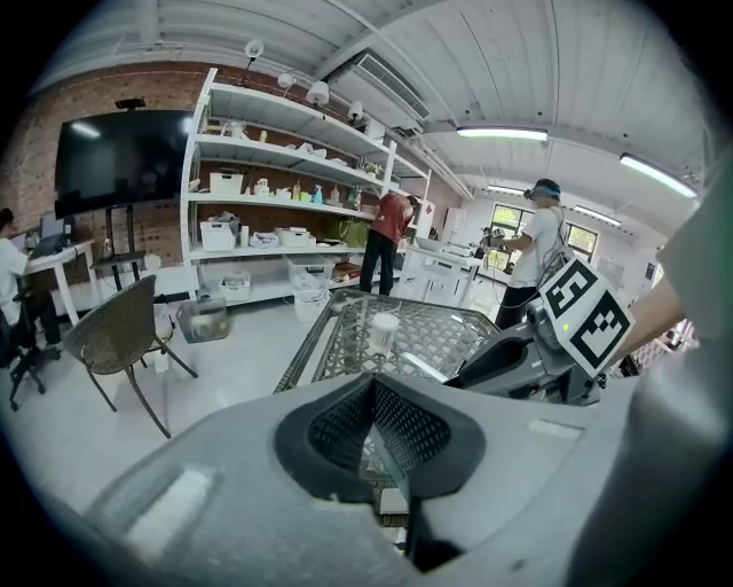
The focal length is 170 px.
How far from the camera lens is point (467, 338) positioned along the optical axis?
491 millimetres

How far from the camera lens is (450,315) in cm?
61.0

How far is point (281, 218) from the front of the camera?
5.864 ft

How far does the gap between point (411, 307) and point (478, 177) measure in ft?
16.627

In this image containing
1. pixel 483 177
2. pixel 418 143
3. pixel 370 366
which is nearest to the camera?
pixel 370 366

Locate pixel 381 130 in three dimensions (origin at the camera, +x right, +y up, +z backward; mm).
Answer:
(170, 1878, -1594)

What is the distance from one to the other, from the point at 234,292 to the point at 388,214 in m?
1.682

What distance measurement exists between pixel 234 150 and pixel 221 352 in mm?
1558

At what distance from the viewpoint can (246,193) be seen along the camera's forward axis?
41.25 inches

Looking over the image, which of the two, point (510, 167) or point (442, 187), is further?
point (442, 187)

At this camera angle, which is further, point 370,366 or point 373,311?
point 373,311

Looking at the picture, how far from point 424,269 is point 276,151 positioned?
64.95 inches

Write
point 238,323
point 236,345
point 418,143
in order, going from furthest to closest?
1. point 418,143
2. point 238,323
3. point 236,345

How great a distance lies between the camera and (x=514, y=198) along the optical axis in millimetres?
3997

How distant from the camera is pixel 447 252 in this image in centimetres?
162.1

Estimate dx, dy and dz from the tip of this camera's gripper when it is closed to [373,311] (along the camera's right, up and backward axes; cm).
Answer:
(1.4, -1.8, -45.9)

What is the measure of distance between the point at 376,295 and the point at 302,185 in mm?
1875

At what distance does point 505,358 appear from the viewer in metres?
0.189

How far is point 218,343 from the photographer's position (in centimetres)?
100.2

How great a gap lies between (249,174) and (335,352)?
6.600ft

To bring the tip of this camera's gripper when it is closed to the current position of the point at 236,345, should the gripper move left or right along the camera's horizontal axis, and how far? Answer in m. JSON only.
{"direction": "left", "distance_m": 0.962}

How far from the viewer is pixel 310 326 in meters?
1.475

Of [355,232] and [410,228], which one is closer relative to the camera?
[355,232]

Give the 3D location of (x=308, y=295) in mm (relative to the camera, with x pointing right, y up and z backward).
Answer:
(-557, -52, -1585)

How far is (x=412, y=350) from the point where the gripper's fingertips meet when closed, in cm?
34.1

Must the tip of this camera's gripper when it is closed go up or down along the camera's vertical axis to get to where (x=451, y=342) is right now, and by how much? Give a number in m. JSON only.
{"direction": "down", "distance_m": 0.102}

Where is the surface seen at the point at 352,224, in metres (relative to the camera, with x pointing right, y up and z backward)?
(-0.171, 0.736, -1.857)
